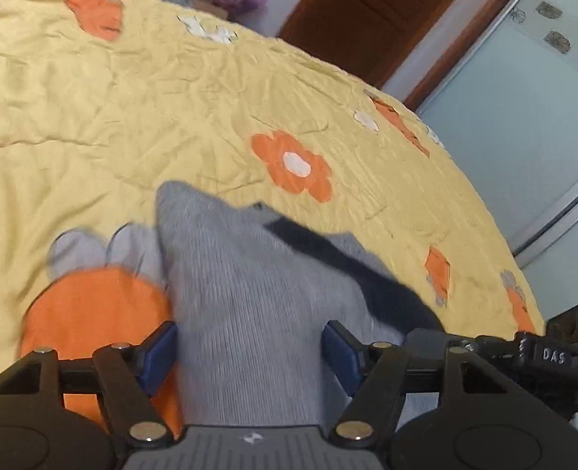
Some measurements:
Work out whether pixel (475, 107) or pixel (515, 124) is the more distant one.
Pixel (475, 107).
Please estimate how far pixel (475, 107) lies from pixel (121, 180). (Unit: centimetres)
130.5 cm.
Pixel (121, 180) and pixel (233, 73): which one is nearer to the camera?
Pixel (121, 180).
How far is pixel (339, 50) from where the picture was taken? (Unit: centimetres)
219.3 cm.
